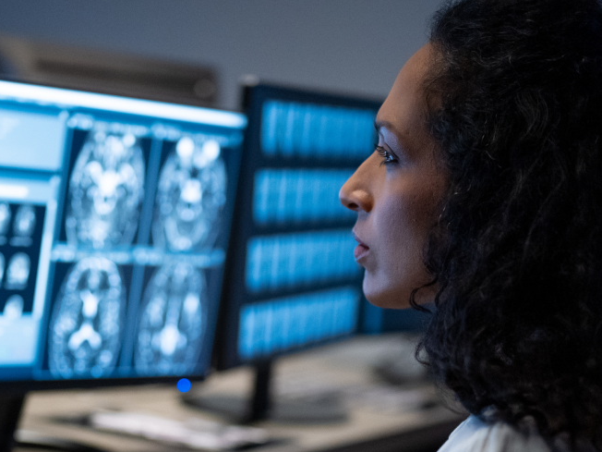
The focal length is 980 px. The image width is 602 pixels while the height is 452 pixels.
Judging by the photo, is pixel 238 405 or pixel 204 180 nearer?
pixel 204 180

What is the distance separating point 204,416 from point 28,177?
0.66 meters

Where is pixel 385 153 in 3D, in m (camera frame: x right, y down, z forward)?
(0.08, -0.07, 0.93)

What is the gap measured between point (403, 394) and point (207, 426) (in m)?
0.60

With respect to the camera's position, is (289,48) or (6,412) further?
(289,48)

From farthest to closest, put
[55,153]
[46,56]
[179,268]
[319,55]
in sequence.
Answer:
[319,55] → [46,56] → [179,268] → [55,153]

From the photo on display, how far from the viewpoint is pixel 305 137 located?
5.73ft

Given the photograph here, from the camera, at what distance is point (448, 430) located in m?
1.98

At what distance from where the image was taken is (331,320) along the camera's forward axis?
1.94 meters

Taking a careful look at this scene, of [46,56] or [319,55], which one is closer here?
[46,56]

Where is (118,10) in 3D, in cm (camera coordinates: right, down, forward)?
(-65, -77, 348)

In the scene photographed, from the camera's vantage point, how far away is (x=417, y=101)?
90 cm

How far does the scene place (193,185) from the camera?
148 centimetres

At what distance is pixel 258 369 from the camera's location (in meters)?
1.73

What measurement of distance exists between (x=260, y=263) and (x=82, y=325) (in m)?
0.41

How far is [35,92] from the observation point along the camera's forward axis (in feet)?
4.01

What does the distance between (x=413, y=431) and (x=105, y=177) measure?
81cm

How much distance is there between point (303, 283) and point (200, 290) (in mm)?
325

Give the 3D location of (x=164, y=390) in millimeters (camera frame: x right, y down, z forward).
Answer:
(-275, 333, 1970)

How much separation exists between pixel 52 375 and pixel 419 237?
65 cm

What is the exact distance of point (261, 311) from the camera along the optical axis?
1.69m

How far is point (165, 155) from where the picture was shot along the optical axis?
4.69 ft

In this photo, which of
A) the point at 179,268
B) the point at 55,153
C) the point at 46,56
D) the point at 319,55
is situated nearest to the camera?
the point at 55,153
